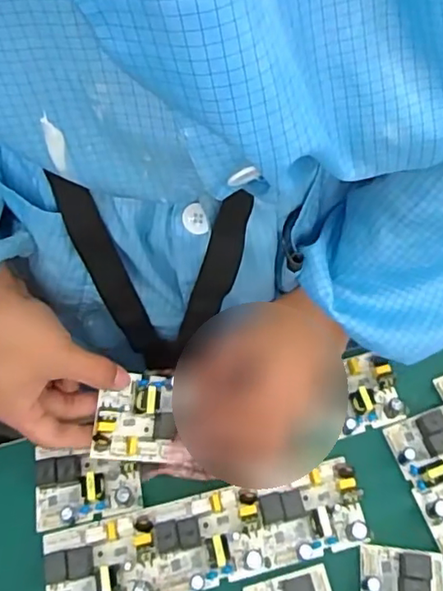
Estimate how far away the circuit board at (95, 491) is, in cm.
44.3
